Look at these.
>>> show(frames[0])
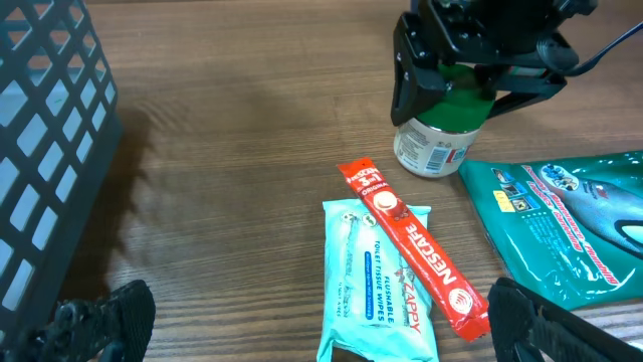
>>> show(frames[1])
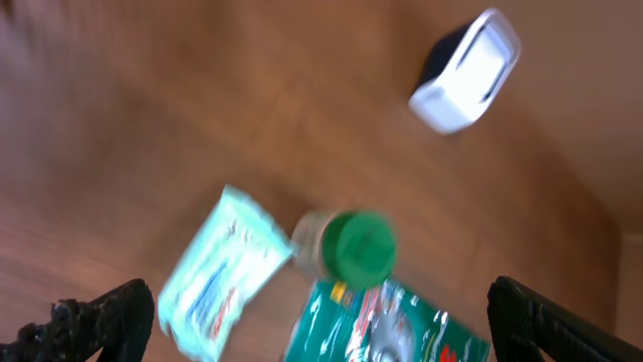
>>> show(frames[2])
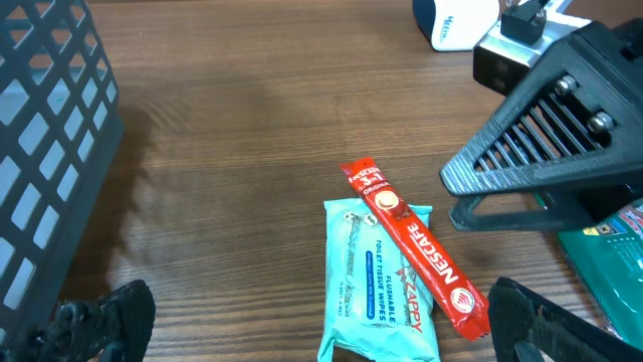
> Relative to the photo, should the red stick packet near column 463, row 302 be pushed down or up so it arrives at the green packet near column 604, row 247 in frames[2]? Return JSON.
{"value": "up"}
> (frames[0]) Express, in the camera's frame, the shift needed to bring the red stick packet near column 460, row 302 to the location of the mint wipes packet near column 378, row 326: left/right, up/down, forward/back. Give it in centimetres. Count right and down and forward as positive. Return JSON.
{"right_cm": -5, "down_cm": 1, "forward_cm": -1}
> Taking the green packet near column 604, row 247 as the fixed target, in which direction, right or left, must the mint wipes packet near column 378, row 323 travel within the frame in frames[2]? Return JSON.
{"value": "right"}
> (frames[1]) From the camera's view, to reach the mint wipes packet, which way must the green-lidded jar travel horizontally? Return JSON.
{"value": "left"}
